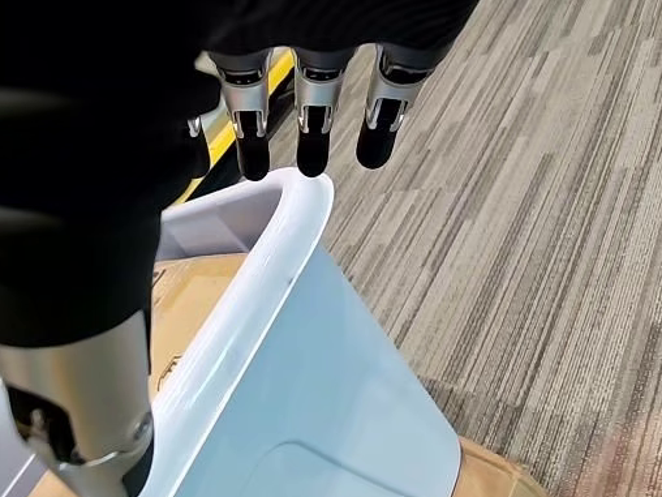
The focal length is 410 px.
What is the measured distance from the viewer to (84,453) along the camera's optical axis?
74mm

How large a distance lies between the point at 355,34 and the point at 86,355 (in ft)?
0.233

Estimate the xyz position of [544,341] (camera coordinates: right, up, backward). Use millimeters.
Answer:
(261, -114, -532)

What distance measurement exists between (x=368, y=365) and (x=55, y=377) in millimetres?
195

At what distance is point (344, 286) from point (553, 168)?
0.618 metres

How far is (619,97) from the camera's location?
2.378 ft

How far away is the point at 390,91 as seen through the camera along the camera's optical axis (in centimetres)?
13.1

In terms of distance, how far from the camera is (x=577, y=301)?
21.22 inches

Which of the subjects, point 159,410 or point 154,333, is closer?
point 159,410

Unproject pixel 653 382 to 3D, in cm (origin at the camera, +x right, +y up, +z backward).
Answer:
(32.5, -13.6, -44.3)

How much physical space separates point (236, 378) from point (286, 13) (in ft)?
0.436

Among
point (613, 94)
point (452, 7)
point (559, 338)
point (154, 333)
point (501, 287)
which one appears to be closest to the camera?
point (452, 7)

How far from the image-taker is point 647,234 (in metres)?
0.545

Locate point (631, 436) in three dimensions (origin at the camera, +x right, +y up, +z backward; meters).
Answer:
(0.292, -0.183, -0.426)

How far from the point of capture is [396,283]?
0.748m

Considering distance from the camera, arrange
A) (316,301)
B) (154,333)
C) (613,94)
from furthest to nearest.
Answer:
(613,94)
(154,333)
(316,301)

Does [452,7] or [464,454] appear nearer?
[452,7]

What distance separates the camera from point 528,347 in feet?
1.762

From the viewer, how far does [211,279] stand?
1.019 ft

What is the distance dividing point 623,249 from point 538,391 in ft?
0.702

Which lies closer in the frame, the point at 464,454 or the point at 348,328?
the point at 348,328

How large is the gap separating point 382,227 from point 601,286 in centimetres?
41.4

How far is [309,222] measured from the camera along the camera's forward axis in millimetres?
184
